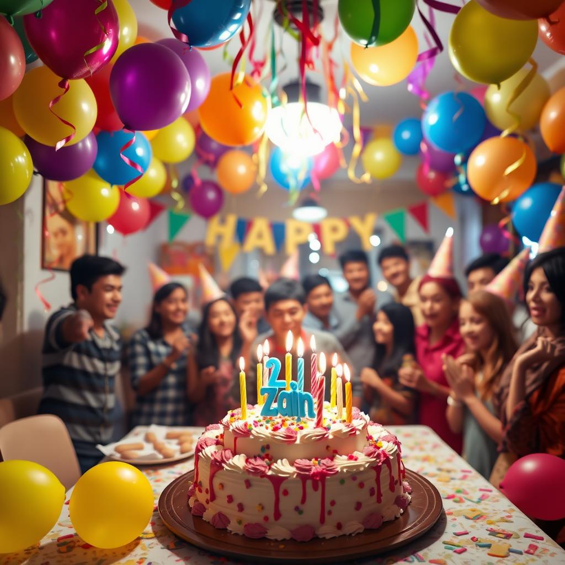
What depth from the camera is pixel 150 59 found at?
1807 millimetres

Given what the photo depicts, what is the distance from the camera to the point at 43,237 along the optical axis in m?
3.09

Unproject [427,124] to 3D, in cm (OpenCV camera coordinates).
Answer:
(78, -84, 288)

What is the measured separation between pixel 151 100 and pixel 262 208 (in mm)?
3231

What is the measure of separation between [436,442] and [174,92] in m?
1.92

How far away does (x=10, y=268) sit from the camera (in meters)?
2.83

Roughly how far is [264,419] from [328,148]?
88.4 inches

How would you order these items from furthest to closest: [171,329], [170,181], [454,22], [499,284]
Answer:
[170,181] > [171,329] > [499,284] > [454,22]

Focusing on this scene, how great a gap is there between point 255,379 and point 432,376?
113 cm

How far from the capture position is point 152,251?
15.7 feet

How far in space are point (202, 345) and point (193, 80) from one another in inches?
80.1

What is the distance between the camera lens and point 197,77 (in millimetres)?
2230

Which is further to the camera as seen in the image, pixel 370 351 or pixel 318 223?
pixel 318 223

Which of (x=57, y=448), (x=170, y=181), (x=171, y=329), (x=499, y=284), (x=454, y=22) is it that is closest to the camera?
(x=454, y=22)

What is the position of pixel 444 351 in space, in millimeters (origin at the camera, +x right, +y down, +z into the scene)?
(1005, 430, 3338)

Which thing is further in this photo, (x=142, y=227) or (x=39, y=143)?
(x=142, y=227)

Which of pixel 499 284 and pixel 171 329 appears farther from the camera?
pixel 171 329

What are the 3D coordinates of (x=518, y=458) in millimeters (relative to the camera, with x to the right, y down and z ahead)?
(1057, 790, 2410)

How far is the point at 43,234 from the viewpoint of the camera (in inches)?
122

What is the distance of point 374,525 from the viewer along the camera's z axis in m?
1.56

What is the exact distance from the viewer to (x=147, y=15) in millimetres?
2844

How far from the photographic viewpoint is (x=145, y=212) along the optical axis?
3.17m

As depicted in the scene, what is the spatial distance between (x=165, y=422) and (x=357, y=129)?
233 cm
